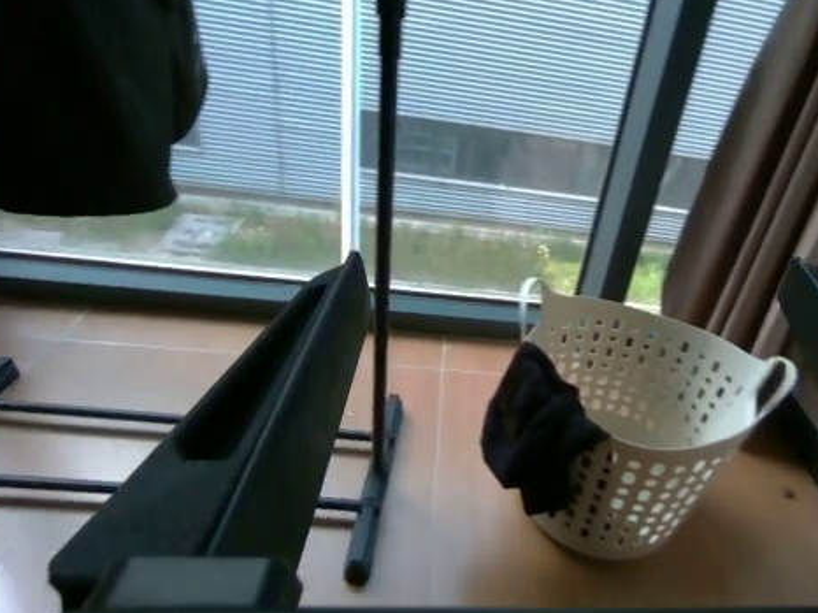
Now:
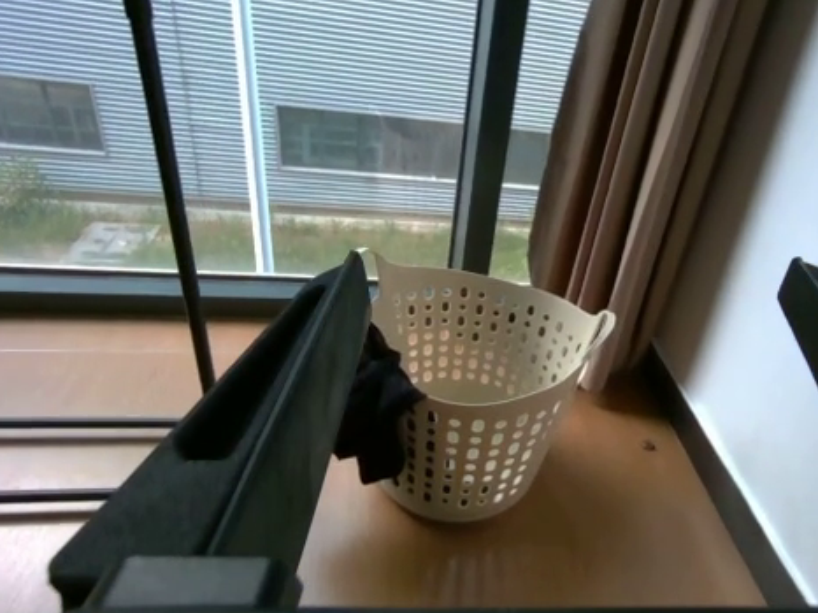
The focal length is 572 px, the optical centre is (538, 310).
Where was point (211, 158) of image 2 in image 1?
[301, 159]
